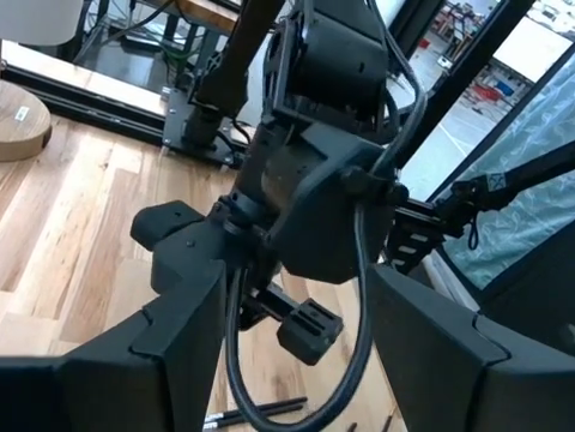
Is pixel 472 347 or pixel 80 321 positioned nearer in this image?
pixel 472 347

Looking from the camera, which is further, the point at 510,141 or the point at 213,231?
the point at 510,141

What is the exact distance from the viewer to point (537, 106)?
84.08 inches

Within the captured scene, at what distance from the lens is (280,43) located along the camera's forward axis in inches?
9.40

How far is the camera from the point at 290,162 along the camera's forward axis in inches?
8.34

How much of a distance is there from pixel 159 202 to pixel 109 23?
7.976ft

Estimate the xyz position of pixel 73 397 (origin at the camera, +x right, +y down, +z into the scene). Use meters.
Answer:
(-0.021, 0.018, 0.036)

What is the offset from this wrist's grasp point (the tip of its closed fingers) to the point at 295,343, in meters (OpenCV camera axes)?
(0.002, 0.065, 0.149)

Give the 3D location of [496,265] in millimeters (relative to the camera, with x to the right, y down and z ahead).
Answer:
(1118, 267, 2141)

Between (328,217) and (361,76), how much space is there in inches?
4.17

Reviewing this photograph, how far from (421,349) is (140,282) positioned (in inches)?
16.56

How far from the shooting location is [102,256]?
1.460 ft

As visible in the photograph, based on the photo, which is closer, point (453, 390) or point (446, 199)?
point (453, 390)

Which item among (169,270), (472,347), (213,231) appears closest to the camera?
(472,347)

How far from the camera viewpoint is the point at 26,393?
3.4 cm

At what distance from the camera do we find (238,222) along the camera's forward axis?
269 mm

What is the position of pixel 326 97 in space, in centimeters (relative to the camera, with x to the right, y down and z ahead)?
(2.4, -7.5, 24.8)

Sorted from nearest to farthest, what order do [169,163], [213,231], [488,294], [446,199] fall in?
[213,231]
[169,163]
[446,199]
[488,294]

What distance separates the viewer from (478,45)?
24.25 inches

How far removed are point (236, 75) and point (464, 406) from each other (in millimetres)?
568

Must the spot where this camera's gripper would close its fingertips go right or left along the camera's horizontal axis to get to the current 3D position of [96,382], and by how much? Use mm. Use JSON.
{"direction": "left", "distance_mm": 24}

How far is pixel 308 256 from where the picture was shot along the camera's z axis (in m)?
0.199

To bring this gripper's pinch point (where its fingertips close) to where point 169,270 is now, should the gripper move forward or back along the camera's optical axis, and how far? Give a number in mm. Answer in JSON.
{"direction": "forward", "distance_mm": 122}

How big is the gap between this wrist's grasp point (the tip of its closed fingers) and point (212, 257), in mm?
144

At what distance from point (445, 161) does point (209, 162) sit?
3276 mm

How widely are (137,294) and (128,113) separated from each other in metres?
0.371

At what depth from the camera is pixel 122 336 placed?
0.064 metres
